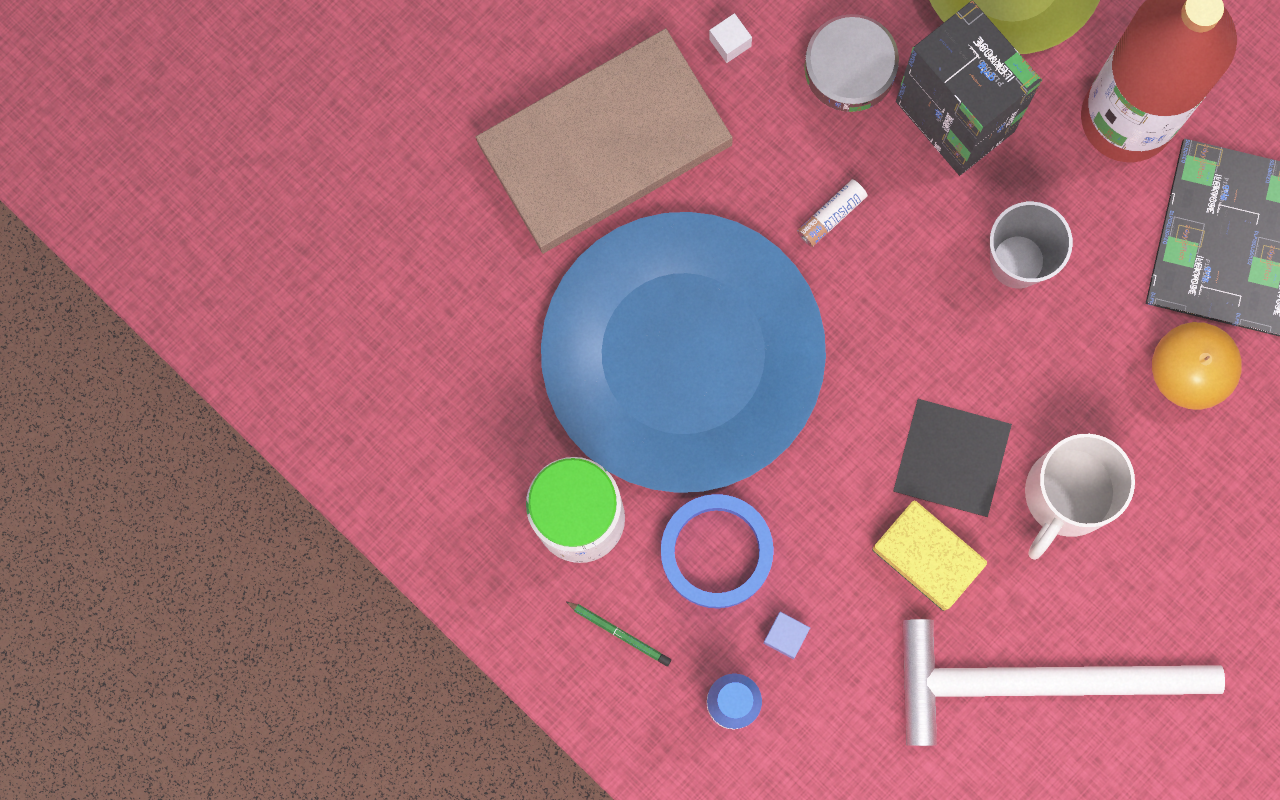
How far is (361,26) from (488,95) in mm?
137

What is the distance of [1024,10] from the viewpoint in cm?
209.5

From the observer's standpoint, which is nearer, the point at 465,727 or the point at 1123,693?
the point at 1123,693

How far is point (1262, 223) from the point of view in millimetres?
2055

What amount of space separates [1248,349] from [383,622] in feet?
4.20

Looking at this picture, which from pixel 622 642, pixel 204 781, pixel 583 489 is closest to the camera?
pixel 583 489

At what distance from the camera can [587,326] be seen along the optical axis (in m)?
2.06

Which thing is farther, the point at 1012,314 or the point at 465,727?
the point at 465,727

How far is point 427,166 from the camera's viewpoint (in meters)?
2.09

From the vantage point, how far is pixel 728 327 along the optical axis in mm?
2057

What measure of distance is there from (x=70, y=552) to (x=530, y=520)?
1.22 metres

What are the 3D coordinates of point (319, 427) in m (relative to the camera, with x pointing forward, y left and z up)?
(2.056, 0.292, -0.025)

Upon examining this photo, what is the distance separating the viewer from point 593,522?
6.199ft

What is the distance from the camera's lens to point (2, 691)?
2908mm

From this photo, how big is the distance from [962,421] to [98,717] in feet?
4.48

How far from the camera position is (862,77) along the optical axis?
2057mm

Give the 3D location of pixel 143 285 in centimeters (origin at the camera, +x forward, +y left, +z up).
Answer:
(207.9, 45.8, 10.6)
